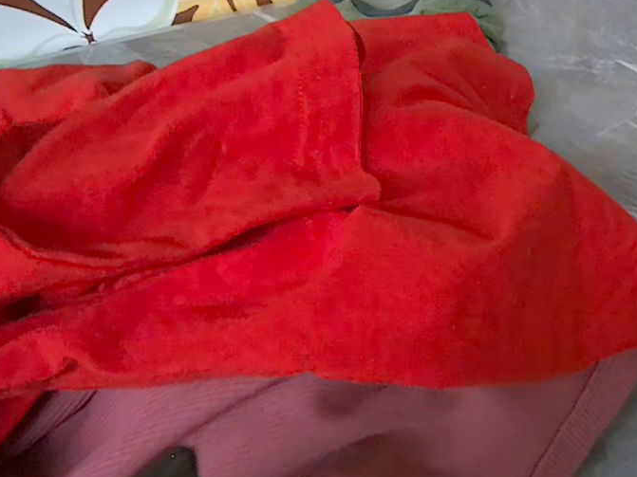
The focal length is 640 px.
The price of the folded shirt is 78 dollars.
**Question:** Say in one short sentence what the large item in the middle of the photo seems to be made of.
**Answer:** It seems to be made of soft fabric.

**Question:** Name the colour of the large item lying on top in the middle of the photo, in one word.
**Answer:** Red

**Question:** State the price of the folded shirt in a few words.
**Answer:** 78 dollars

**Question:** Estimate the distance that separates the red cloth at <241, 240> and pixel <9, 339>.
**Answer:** approximately 0.062 m

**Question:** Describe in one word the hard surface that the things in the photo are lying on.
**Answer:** Grey

